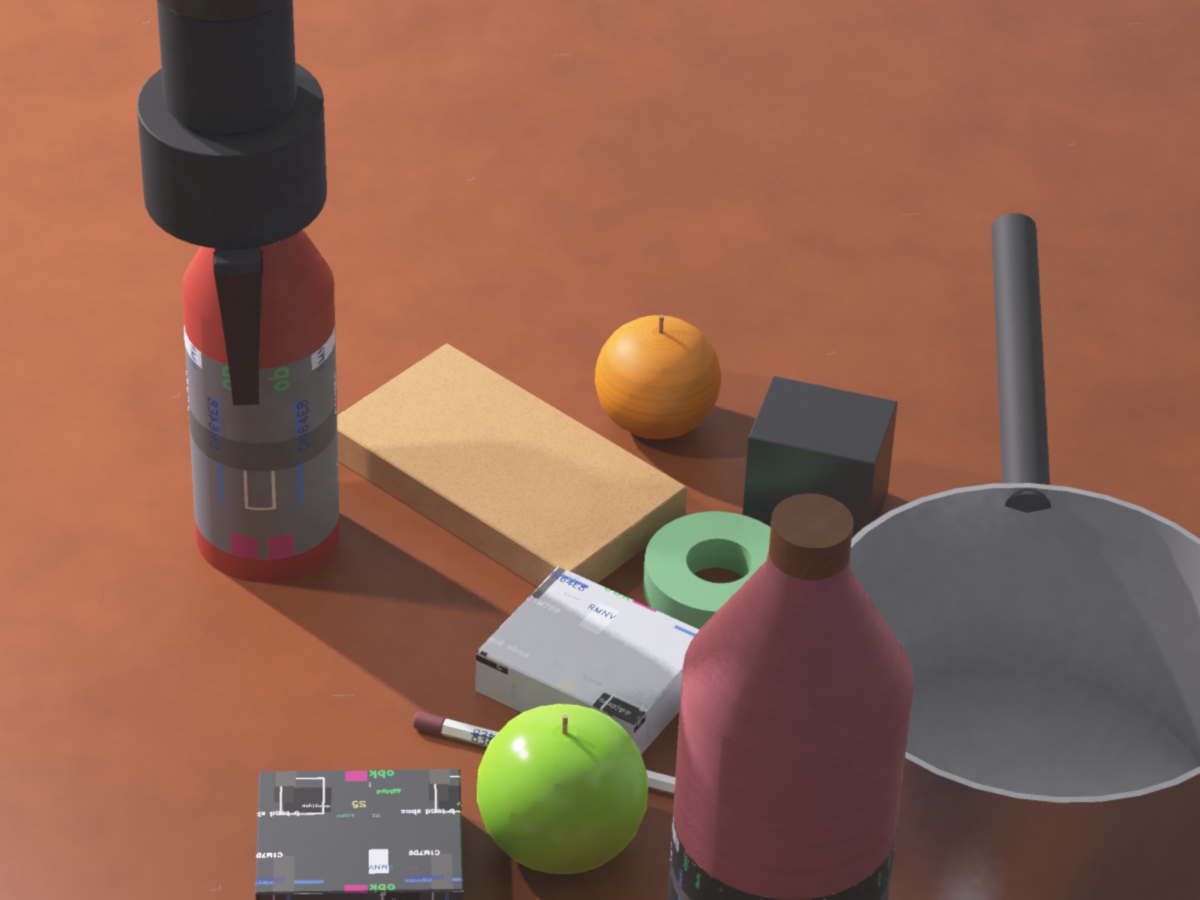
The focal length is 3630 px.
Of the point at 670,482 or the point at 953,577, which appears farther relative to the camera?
the point at 670,482

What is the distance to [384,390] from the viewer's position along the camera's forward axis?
1826mm

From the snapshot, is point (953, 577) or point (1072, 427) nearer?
point (953, 577)

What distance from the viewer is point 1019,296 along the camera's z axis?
1.715 m

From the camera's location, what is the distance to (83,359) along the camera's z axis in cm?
187.1

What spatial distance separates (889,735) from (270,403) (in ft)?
1.413

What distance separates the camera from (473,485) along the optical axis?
1773 mm

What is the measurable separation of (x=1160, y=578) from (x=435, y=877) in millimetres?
358

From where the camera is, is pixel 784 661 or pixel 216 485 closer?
pixel 784 661

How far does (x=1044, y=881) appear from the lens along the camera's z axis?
152.5cm

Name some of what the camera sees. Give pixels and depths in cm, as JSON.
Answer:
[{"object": "box", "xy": [588, 656], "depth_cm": 167.6}, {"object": "block", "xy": [819, 449], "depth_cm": 174.2}]

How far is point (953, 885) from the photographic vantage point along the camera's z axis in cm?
154.0

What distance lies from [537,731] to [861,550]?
168mm

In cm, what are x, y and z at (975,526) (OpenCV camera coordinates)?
(17.1, 3.5, 165.3)

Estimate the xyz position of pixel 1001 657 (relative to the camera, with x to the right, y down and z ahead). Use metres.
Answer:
(0.189, 0.098, 1.707)

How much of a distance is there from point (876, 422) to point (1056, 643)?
0.475 ft

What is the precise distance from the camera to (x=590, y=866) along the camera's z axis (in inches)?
62.43

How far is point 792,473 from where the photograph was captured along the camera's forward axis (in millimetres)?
1755
